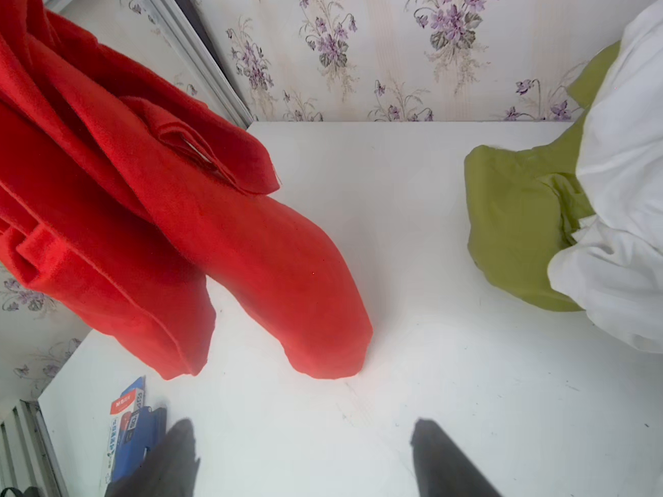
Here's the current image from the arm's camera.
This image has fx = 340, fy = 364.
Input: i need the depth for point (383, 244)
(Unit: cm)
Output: approx. 46 centimetres
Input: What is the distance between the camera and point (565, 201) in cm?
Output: approx. 35 centimetres
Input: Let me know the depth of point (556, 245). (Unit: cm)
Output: approx. 32 centimetres
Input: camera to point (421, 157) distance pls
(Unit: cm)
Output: approx. 52 centimetres
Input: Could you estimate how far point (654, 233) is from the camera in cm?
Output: approx. 26 centimetres
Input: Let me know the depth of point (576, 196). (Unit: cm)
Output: approx. 35 centimetres
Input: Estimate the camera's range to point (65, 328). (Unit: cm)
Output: approx. 66 centimetres
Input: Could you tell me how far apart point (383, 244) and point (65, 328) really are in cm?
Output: approx. 67 centimetres
